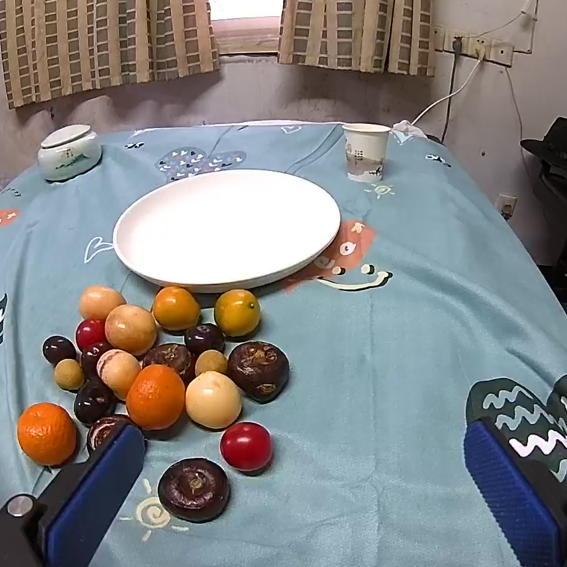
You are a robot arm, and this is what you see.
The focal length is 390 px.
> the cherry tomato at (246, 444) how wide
1.3 inches
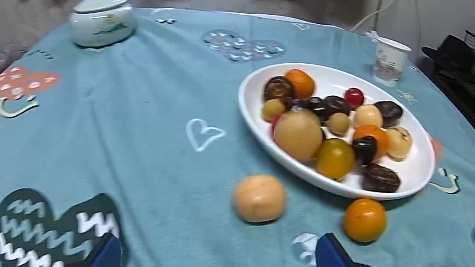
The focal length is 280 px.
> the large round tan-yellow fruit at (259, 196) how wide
1.7 inches
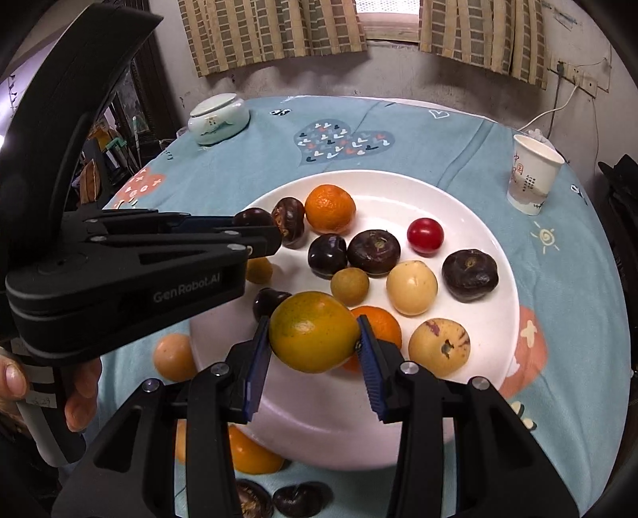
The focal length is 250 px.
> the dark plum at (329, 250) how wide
1.2 inches
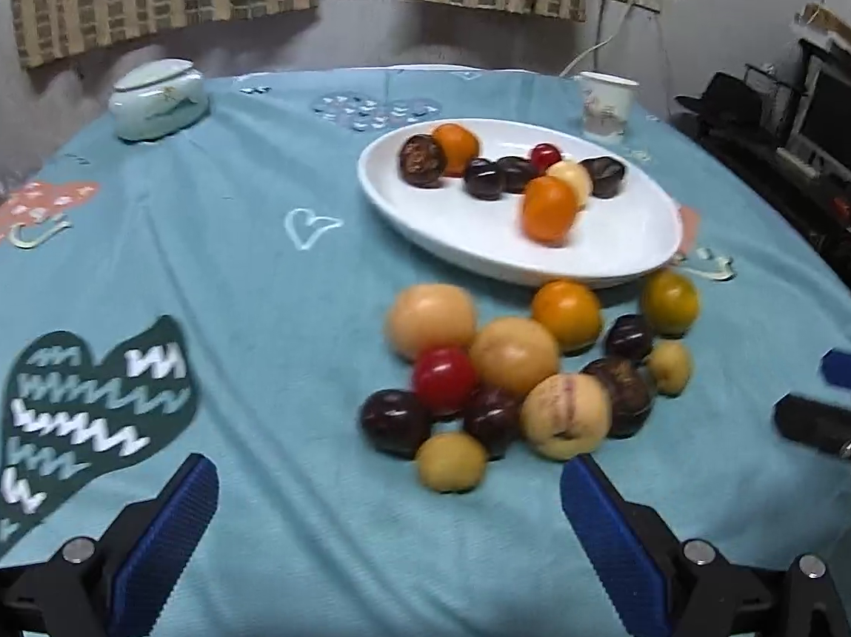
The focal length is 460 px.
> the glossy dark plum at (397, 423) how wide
1.2 inches
